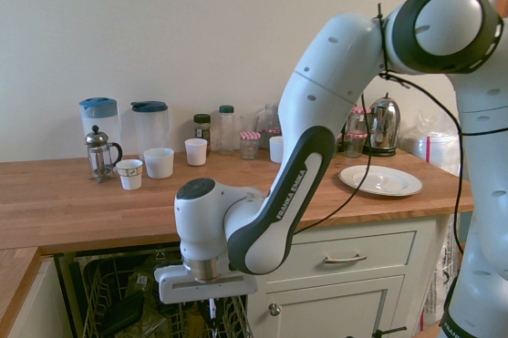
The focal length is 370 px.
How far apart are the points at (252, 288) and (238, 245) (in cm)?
20.2
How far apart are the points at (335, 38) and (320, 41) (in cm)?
2.3
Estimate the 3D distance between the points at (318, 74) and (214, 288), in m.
0.439
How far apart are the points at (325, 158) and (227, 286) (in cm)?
33.3
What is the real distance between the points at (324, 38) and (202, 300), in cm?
52.8
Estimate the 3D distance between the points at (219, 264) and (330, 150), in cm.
28.6
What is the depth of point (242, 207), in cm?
62.3
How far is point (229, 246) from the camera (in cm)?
58.3
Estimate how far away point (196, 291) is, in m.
0.727
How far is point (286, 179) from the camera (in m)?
0.537
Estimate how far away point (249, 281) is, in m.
0.720
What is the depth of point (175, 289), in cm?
72.2
